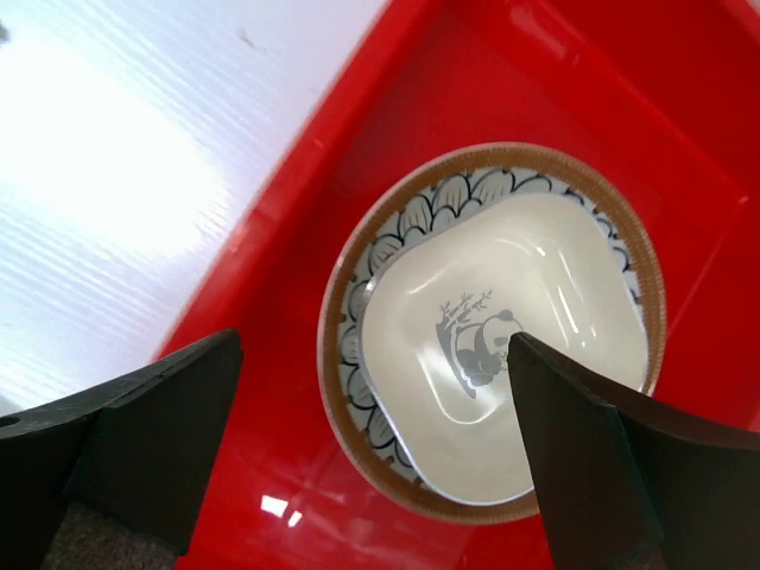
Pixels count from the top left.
The lateral offset of the round plate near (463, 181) from the gripper fingertips is 0.04 m to the right.
Depth-wise, along the approach, the round plate lies in front of the fingers by 0.11 m.
